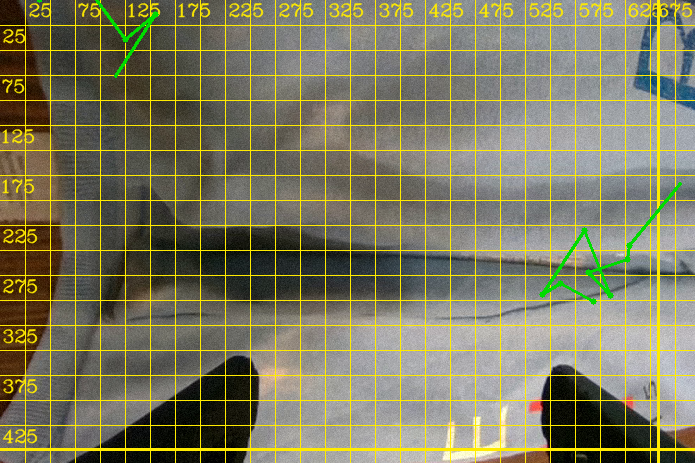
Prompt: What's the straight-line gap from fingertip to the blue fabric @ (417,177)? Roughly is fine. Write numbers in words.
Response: Seven centimetres.

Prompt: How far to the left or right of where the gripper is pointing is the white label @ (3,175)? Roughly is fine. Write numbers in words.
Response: Left: eleven centimetres.

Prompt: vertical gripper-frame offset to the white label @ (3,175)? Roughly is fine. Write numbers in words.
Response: Up: three centimetres.

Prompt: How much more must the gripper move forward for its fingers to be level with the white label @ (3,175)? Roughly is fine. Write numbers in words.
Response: Five centimetres.

